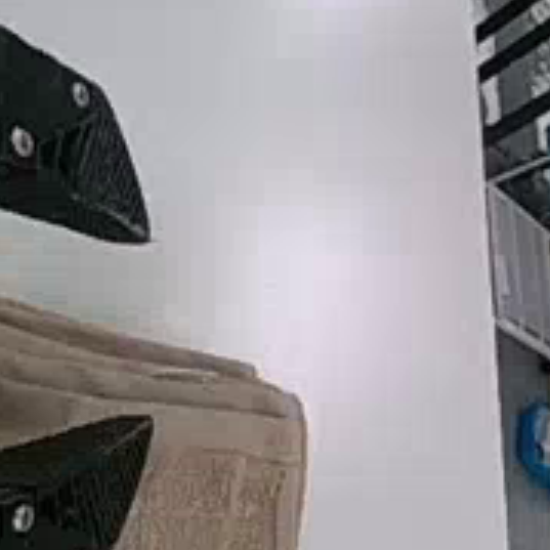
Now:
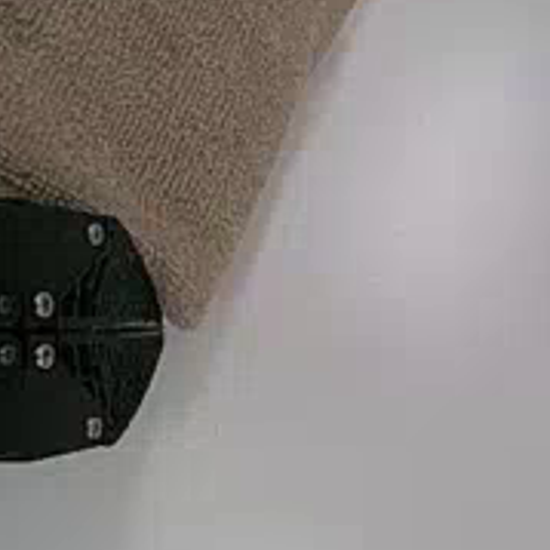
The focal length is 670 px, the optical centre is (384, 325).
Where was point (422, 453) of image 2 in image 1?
[351, 485]
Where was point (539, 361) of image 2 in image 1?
[428, 397]
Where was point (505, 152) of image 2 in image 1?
[363, 235]
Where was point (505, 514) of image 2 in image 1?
[431, 530]
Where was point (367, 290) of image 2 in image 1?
[278, 356]
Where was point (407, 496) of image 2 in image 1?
[347, 524]
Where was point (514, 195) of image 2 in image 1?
[377, 267]
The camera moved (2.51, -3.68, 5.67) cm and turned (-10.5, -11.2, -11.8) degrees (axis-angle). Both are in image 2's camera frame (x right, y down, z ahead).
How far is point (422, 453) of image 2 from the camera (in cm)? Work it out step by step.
In image 1: (351, 485)
Lens distortion: small
Without the rotation = (351, 485) rotated by (10.5, 11.2, 11.8) degrees = (462, 364)
Parallax in y = 364 - 453 = -89 px
Pixels from centre = 364 - 325 = 39 px
Depth = (focal length · move down - pixels from centre · move ahead) / parallax = (670 · (-3.68) - 39 · 5.67) / (-89) = (-2465.6 - 221.13) / (-89) = -2686.73 / (-89) = 30.2 cm
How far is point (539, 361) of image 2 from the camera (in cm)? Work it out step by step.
In image 1: (428, 397)
Lens distortion: small
Without the rotation = (428, 397) rotated by (10.5, 11.2, 11.8) degrees = (558, 296)
Parallax in y = 296 - 361 = -65 px
Pixels from centre = 296 - 325 = -29 px
Depth = (focal length · move down - pixels from centre · move ahead) / parallax = (670 · (-3.68) - (-29) · 5.67) / (-65) = (-2465.6 - (-164.43)) / (-65) = -2301.17 / (-65) = 35.4 cm
